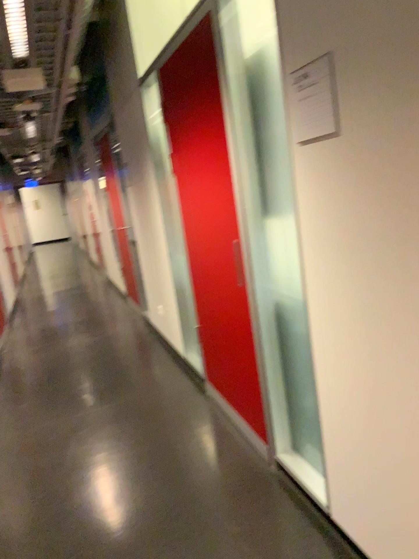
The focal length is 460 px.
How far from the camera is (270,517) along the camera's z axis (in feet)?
6.39

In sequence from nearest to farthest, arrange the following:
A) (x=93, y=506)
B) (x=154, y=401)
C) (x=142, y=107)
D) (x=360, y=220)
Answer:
1. (x=360, y=220)
2. (x=93, y=506)
3. (x=154, y=401)
4. (x=142, y=107)

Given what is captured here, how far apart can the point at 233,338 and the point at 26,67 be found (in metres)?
2.09

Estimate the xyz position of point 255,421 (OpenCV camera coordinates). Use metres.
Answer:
(0.25, 0.80, 2.52)

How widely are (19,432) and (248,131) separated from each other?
7.81 feet

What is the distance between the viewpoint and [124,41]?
3.45 meters

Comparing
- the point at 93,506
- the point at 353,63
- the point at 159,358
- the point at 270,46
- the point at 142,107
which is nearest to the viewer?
the point at 353,63

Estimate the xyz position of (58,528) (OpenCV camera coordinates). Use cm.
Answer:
(-67, 113, 206)

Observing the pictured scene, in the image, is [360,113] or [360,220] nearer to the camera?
[360,113]

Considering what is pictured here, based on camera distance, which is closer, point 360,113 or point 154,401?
point 360,113

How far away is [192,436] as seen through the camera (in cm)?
265

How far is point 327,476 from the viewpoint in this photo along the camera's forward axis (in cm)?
179

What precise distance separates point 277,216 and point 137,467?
150cm

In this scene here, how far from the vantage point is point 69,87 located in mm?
3627

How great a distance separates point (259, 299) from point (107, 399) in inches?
67.3

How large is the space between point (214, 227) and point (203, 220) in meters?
0.18

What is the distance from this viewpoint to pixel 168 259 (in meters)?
3.83

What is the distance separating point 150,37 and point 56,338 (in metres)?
3.09

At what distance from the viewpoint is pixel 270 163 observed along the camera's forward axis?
6.42 feet

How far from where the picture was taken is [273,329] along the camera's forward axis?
7.00 feet

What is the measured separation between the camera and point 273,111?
1.88 m

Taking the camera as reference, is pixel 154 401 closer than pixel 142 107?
Yes

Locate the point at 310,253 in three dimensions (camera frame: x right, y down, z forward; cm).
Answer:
(35, -7, 162)
